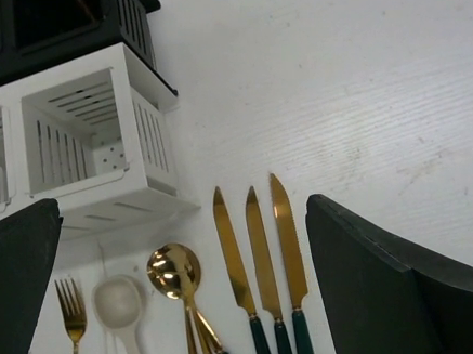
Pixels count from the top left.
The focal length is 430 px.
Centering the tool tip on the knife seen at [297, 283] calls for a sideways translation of 8.9 centimeters to the right.
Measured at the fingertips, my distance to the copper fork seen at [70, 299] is 31.1 centimeters.
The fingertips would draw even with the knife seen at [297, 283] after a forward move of 6.4 centimeters.
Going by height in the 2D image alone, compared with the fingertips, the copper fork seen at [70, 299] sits lower.
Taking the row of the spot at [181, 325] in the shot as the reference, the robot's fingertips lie above it.
